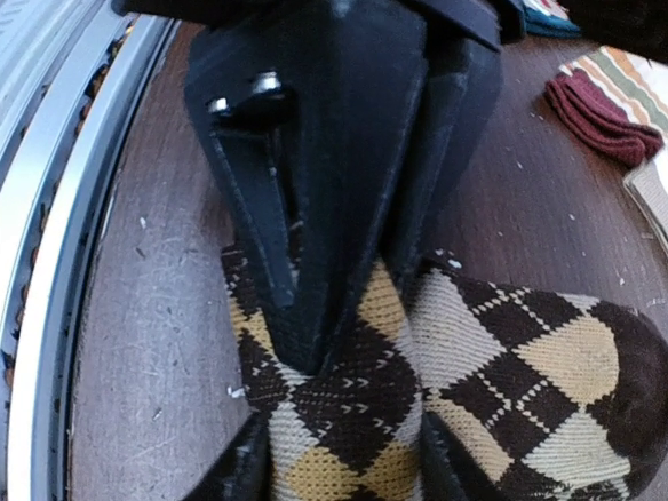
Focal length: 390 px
If the ribbed metal rail seen at <34, 238> were pulled directly toward the striped socks seen at <663, 181>, would it move to the left or right in the image?
right
Suppose a depth sensor read the striped socks seen at <663, 181> as exactly as far away as the ribbed metal rail seen at <34, 238>, and the reading for the ribbed metal rail seen at <34, 238> was accurate. Was the reading for the striped socks seen at <663, 181> too high or too low?
too low
In the camera image, with column numbers increasing rightward, does the ribbed metal rail seen at <34, 238> have a larger or smaller column number than the gripper?
smaller
